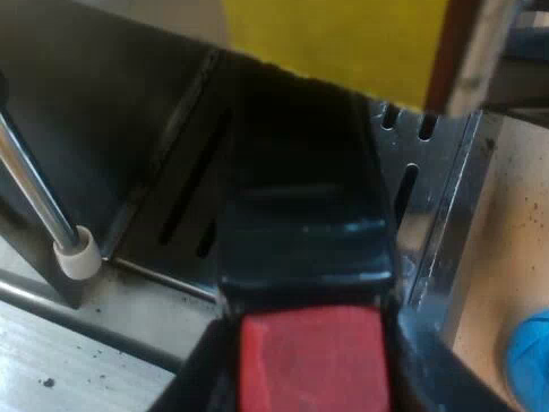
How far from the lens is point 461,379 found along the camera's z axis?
89mm

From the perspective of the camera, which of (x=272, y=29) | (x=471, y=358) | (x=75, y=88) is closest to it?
(x=272, y=29)

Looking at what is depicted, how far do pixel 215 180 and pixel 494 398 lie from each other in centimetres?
19.4

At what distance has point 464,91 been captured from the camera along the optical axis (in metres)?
0.08

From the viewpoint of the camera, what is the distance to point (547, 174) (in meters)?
0.33

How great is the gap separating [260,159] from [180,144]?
179 mm

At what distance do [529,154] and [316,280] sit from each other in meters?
0.27

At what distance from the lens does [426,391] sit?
0.09 metres

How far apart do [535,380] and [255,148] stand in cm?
21.2

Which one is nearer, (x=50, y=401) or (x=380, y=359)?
(x=380, y=359)

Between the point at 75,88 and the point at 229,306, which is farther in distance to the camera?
the point at 75,88

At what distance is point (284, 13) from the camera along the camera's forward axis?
0.08 m

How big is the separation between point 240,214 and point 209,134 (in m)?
0.18

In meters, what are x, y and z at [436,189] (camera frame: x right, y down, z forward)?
(0.063, -0.006, 0.265)

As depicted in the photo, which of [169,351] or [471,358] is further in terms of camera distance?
[471,358]

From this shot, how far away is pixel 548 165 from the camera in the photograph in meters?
0.33

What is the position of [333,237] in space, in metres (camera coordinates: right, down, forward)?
(0.008, 0.004, 0.094)

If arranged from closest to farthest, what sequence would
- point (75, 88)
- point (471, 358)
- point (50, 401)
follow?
point (75, 88) → point (50, 401) → point (471, 358)

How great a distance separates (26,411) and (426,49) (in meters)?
0.21

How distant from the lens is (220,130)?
280mm

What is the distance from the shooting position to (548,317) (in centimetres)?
28.0

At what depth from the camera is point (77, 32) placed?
0.20 meters

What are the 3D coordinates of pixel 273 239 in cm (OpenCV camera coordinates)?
(0.0, 0.5, 9.4)
